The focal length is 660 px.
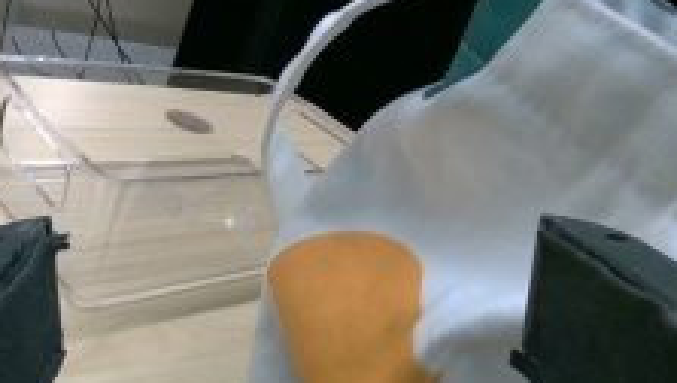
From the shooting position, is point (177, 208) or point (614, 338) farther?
point (177, 208)

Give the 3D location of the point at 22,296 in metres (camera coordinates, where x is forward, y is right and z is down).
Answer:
(0.078, -0.040, 0.013)

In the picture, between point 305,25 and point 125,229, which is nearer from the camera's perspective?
point 125,229

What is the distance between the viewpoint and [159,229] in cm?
34.6

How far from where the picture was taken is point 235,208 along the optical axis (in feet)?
1.258

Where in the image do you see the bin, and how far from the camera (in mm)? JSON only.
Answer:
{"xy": [132, 186], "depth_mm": 308}

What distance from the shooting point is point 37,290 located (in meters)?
0.084

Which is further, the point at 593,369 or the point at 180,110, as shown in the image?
the point at 180,110

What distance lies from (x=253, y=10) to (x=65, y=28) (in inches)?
23.34

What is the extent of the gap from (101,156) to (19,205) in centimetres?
12.8

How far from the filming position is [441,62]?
4.681 feet

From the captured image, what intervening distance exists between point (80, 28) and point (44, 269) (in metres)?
1.924

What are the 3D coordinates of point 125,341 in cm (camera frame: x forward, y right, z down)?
(32.7, -11.0, 7.8)

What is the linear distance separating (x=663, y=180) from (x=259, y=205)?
28.2 cm

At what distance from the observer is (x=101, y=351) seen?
12.31 inches

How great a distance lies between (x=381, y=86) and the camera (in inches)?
59.97

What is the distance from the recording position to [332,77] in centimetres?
160.2

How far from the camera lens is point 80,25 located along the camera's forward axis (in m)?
1.808
